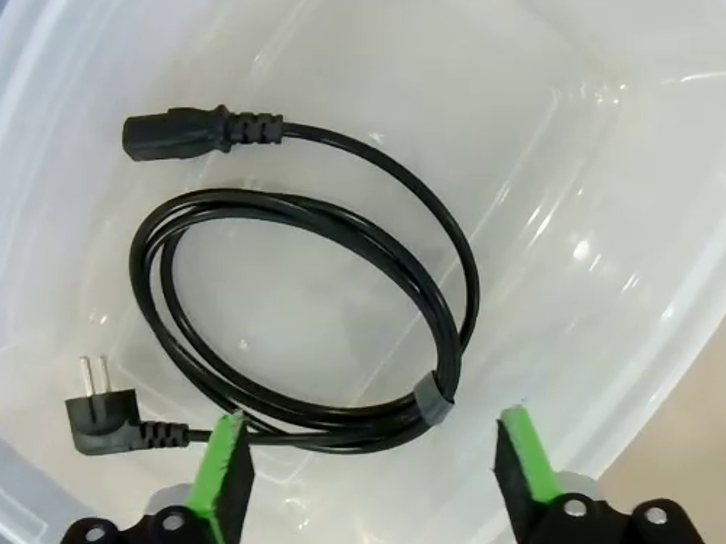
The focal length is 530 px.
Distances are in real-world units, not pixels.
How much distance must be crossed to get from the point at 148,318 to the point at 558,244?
182 millimetres

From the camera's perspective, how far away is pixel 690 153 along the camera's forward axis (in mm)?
156

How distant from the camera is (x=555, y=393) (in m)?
0.170

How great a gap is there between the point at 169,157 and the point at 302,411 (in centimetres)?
12.7

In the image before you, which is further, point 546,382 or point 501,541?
point 546,382

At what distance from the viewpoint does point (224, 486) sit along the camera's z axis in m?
0.111

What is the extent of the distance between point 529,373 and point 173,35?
0.189 m

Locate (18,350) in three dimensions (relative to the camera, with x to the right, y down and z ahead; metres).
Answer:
(-0.151, 0.033, 0.195)

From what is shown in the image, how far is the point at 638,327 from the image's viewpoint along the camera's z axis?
14.7 centimetres

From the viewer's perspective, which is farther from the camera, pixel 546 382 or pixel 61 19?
pixel 546 382

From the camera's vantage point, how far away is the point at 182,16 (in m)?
0.178

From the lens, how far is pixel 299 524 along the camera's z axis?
0.872ft

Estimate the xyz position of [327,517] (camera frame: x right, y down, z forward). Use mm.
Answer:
(-19, 130, 260)

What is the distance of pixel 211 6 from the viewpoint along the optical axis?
18.5 cm

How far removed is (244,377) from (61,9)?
17.4 centimetres

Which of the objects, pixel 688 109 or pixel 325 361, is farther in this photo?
pixel 325 361

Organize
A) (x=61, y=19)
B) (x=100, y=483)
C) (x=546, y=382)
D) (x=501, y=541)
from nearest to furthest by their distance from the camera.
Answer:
(x=61, y=19) → (x=501, y=541) → (x=546, y=382) → (x=100, y=483)

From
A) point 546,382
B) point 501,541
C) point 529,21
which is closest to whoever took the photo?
point 501,541

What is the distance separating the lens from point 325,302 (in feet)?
0.773

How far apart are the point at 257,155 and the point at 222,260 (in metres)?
0.049

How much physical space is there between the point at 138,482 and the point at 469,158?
0.224 m

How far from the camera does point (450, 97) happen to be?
21.2 cm

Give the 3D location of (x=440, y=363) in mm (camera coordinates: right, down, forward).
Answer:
(33, 39, 219)
